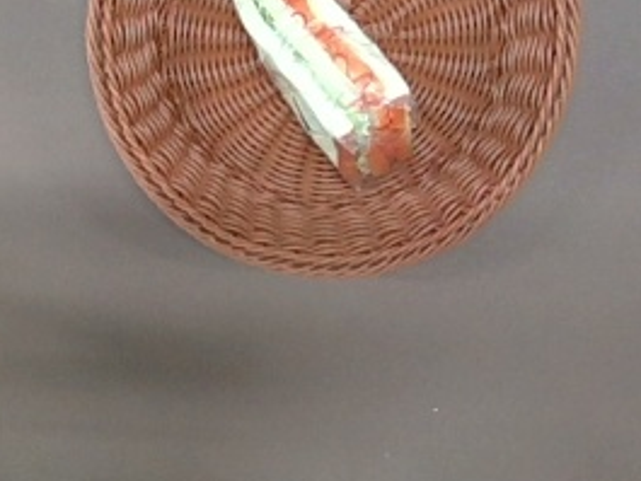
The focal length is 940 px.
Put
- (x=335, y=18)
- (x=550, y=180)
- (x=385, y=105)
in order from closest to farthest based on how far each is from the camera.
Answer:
(x=385, y=105), (x=335, y=18), (x=550, y=180)

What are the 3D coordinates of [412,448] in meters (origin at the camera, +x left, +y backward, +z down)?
(-0.066, -0.688, 0.152)

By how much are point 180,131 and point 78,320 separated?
16.1 cm

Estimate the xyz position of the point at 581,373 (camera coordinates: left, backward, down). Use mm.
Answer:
(-184, -673, 94)

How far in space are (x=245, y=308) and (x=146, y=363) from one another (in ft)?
0.276

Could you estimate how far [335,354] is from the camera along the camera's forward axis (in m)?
0.669

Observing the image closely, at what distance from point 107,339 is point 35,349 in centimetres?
5.4

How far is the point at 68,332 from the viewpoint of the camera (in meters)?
0.664

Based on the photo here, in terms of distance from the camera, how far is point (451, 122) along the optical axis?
2.014 ft

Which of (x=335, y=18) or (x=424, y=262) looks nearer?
(x=335, y=18)

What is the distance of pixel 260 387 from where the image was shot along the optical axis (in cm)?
67.5

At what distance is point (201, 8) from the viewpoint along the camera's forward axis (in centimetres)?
59.5

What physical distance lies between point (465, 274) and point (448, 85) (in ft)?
0.433

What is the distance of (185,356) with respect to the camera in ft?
2.195

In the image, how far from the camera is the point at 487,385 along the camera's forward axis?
2.217 ft

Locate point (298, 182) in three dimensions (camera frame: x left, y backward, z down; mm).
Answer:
(15, -620, -38)

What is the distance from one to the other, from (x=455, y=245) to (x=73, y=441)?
0.313m

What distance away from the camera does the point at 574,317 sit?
662mm

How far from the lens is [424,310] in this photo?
2.168 ft

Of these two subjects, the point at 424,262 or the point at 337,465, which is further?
the point at 337,465

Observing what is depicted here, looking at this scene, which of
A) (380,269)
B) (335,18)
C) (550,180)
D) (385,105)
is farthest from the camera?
(550,180)

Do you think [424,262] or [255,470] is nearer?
[424,262]

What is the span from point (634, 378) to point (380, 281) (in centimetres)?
19.4
